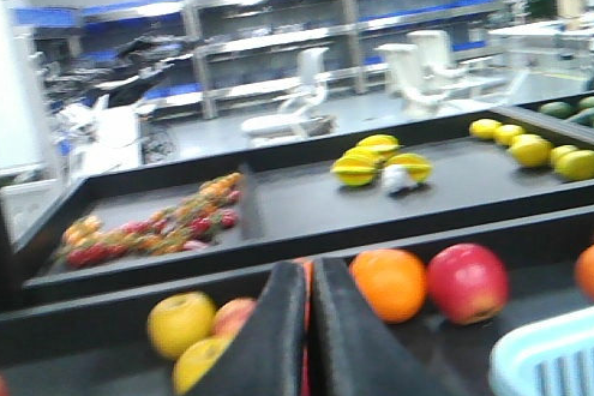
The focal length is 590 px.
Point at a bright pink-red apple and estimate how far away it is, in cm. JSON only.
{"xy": [468, 283], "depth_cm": 70.2}
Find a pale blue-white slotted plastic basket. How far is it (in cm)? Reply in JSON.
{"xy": [593, 379], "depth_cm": 44.3}
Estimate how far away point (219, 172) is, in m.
1.57
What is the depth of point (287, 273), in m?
0.11
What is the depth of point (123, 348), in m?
0.79
